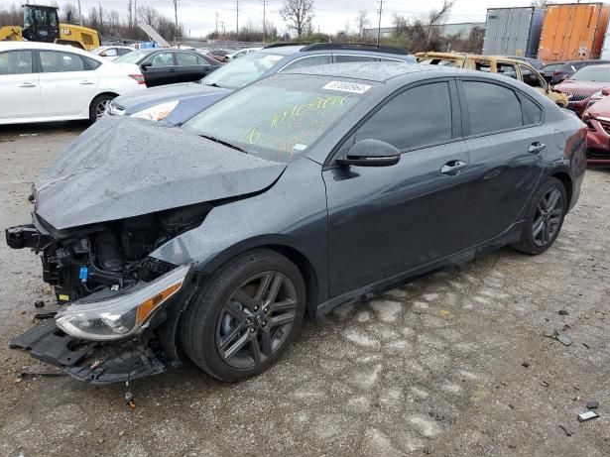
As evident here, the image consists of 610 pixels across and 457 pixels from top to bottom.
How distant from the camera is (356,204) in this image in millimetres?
3037

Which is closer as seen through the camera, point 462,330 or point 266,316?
point 266,316

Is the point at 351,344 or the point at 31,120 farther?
the point at 31,120

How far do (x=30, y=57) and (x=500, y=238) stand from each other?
29.0 feet

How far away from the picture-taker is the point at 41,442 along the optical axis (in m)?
2.41

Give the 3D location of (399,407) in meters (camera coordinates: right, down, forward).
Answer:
(0.49, 0.94, 2.71)

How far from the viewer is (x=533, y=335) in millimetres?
3449

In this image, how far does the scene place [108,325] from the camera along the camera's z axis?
232 centimetres

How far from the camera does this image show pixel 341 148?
10.0 feet

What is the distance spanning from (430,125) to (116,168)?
2044 mm

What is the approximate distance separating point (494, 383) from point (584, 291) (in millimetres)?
1674

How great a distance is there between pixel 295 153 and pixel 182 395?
58.1 inches

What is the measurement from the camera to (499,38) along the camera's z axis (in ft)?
96.1

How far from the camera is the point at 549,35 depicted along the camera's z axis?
25614 mm

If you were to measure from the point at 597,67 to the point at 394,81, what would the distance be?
12137mm

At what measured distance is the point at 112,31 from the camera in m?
77.4

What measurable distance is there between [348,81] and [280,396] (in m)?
2.05

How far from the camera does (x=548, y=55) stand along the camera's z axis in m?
25.9

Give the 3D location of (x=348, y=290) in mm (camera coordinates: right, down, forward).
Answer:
(268, 384, 3195)

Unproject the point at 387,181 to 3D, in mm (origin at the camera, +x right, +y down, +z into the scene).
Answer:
(504, -285, 3183)

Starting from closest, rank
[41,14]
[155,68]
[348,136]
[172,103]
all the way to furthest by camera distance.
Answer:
[348,136] < [172,103] < [155,68] < [41,14]

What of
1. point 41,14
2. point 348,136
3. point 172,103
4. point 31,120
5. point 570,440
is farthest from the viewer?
point 41,14

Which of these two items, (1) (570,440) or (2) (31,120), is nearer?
(1) (570,440)
